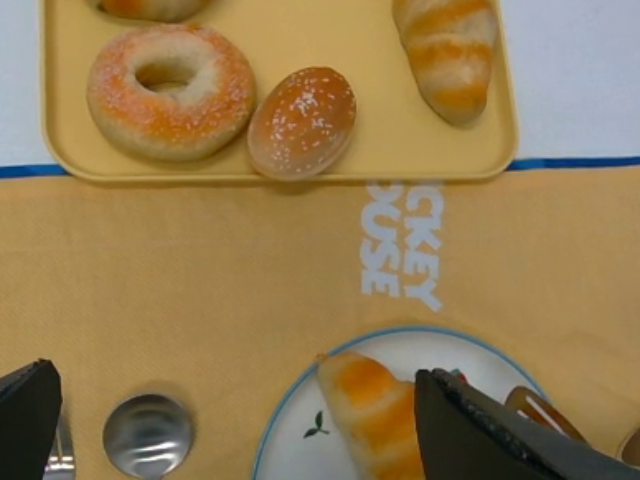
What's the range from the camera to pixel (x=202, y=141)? roughly 37.4 cm
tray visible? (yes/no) yes
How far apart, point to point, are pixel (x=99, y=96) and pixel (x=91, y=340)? roughly 13.8 cm
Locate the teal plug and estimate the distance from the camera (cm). not found
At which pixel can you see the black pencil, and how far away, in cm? can't see any black pencil
